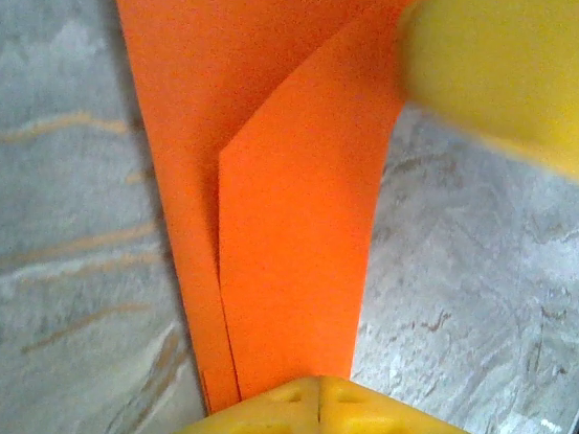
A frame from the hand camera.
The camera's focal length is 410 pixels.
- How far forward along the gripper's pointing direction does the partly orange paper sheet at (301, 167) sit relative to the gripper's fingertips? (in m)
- 0.013 metres forward.
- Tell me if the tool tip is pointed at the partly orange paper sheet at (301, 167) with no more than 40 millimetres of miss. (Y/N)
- N
